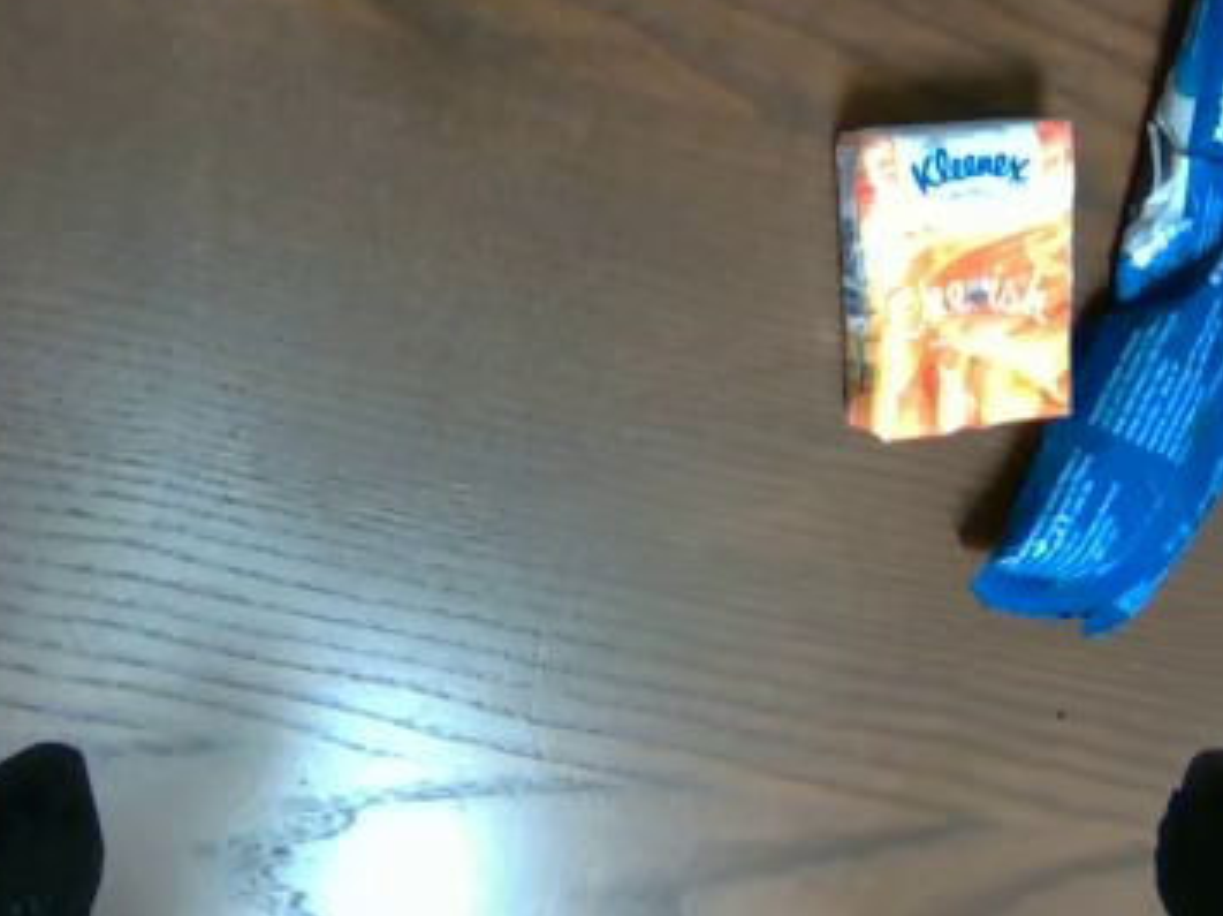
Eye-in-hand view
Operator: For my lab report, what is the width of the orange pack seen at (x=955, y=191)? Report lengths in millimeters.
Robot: I'd say 55mm.
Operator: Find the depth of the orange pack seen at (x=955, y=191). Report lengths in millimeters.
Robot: Somewhere near 259mm.
